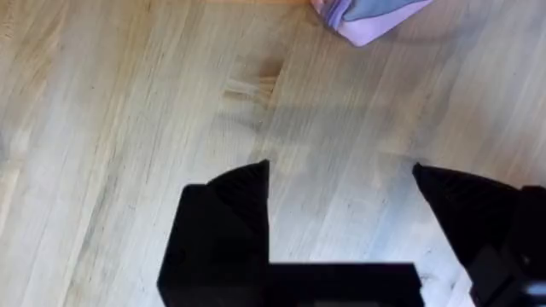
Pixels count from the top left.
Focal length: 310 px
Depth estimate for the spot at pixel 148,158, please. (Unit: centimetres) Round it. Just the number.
32
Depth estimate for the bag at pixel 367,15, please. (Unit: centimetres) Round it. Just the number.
25
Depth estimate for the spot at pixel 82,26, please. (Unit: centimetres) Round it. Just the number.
32
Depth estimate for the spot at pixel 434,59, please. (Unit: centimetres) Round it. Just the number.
29
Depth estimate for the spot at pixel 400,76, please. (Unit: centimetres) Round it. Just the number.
29
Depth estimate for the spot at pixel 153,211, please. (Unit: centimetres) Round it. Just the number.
32
